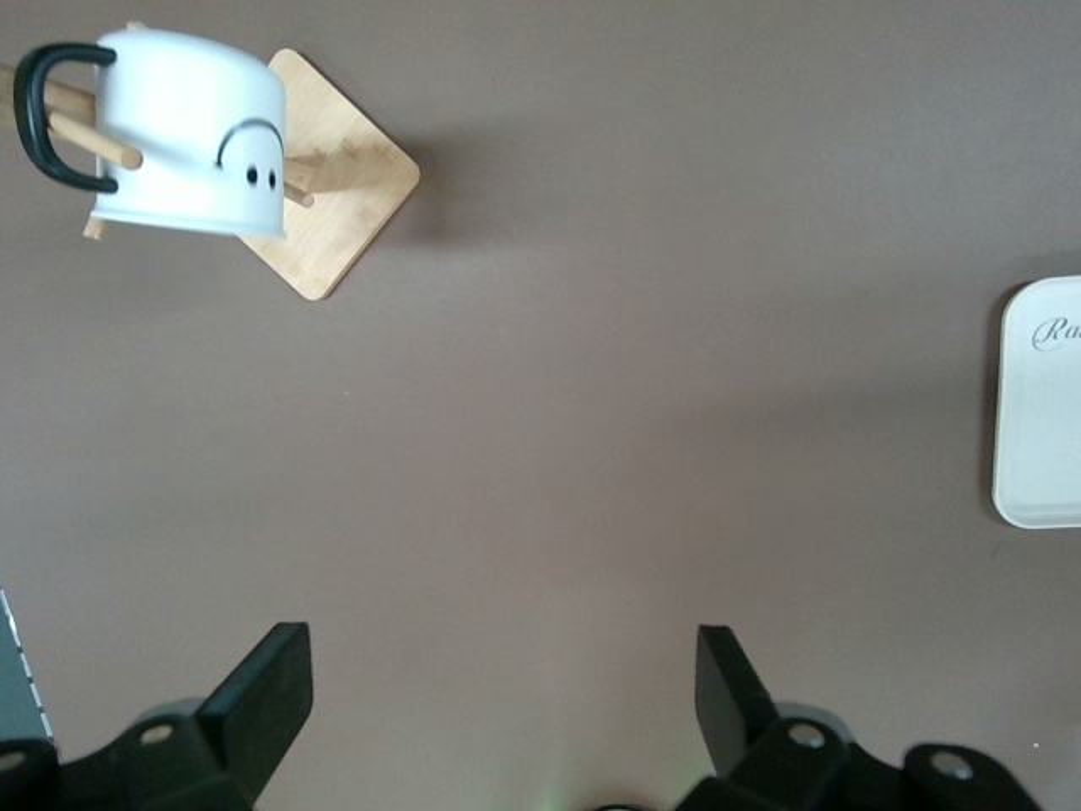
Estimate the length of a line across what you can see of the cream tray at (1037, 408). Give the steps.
True span ~ 22.0 cm
Opposite edges: (1036, 281), (1036, 529)
Span in the image = 529 - 281 = 248 px
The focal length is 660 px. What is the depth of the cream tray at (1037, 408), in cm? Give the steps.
Distance = focal length * true span / span in the image = 660 * 22.0 / 248 = 58.5 cm
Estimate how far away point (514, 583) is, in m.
0.658
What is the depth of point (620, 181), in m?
0.564
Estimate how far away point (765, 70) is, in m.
0.534
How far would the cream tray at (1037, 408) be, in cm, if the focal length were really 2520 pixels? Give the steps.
Distance = focal length * true span / span in the image = 2520 * 22.0 / 248 = 223.5 cm
